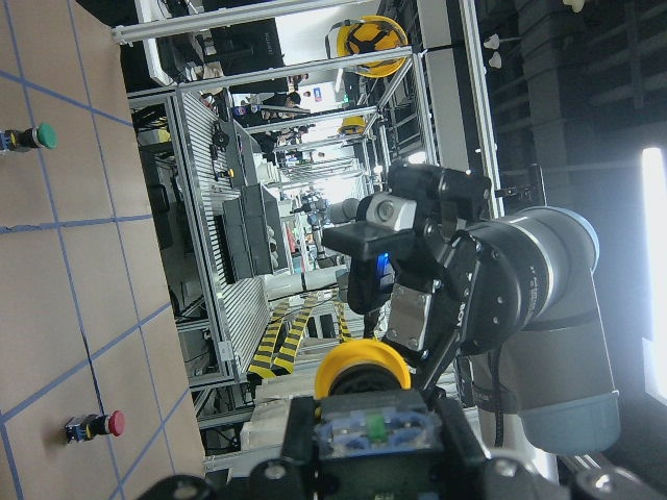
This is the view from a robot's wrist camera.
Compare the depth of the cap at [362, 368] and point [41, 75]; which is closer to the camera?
cap at [362, 368]
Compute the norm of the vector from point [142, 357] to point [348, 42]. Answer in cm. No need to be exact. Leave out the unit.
153
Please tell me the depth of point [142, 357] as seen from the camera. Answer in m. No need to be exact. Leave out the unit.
1.07
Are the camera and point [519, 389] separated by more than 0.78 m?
nope
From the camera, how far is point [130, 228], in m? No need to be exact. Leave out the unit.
1.14
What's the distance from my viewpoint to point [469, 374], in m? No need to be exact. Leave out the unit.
0.47
